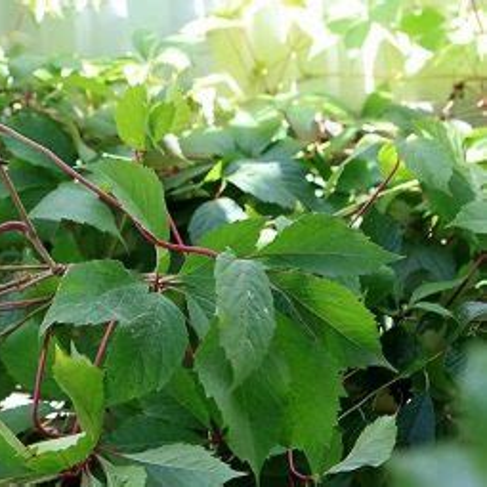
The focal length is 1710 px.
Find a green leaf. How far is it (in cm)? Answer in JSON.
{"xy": [310, 392], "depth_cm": 103.8}
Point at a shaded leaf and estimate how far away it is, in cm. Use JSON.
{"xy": [325, 247], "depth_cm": 105.0}
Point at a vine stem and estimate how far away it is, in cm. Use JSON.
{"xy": [100, 193], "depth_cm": 116.8}
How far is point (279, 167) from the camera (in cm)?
146.6
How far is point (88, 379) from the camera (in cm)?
102.6
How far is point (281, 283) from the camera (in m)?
1.041
